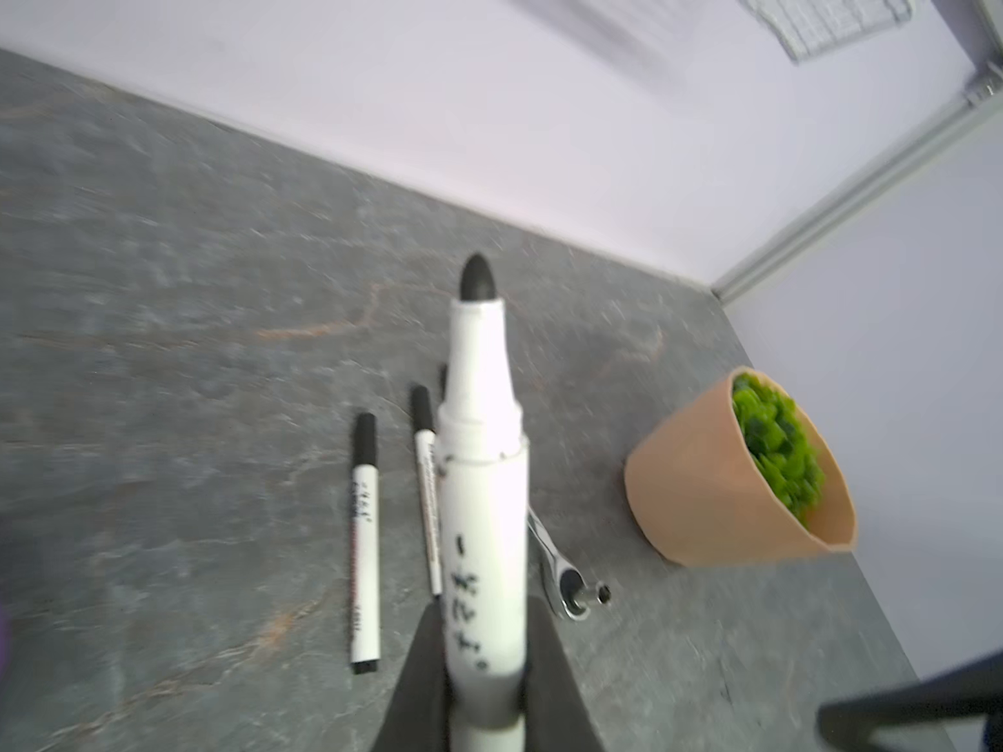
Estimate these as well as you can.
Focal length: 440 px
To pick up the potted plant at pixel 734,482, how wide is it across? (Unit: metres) 0.163 m
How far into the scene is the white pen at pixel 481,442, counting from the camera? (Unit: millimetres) 57 mm
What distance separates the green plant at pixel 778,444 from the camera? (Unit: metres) 0.318 m
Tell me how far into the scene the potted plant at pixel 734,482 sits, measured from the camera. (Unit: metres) 0.298 m
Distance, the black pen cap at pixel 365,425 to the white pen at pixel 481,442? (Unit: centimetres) 24.3 cm
